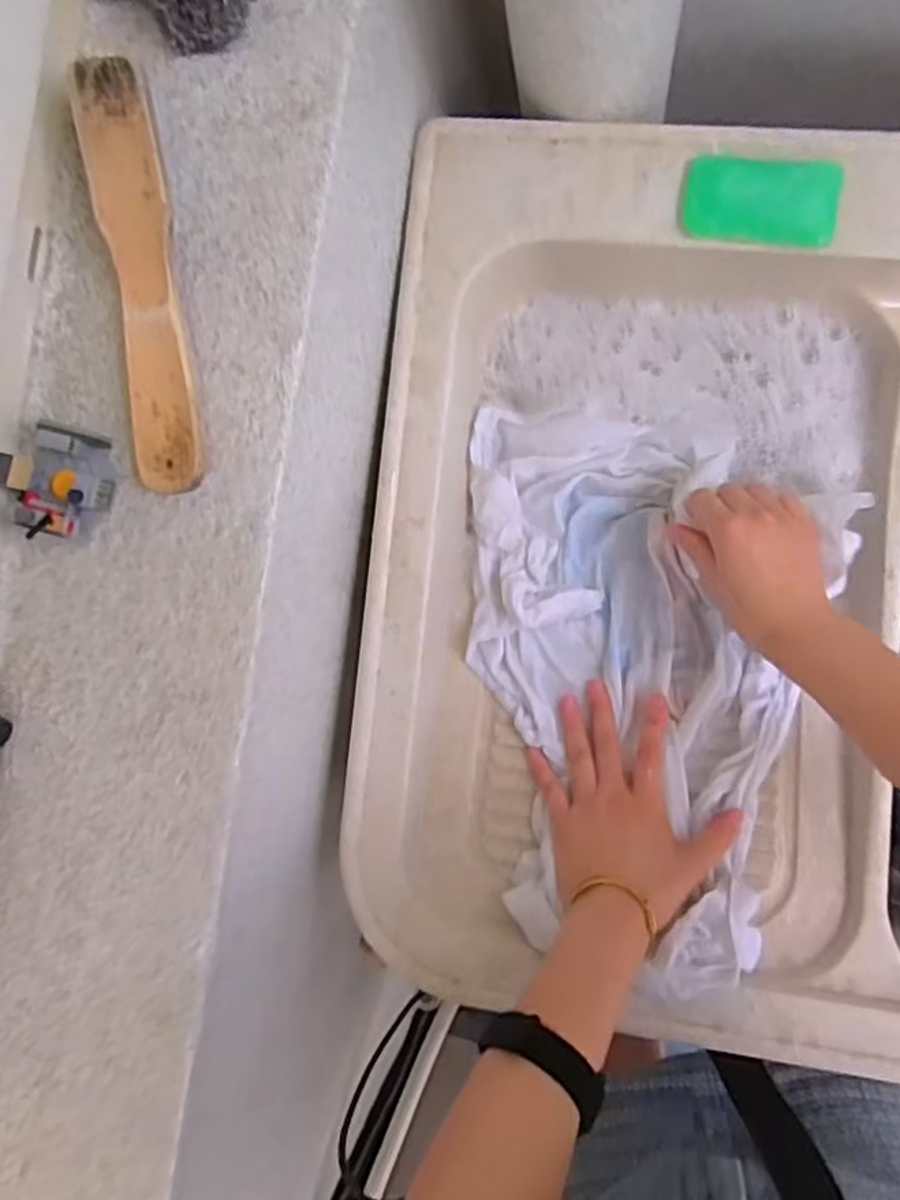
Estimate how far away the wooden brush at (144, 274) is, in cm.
39.6
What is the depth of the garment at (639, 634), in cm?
56.0
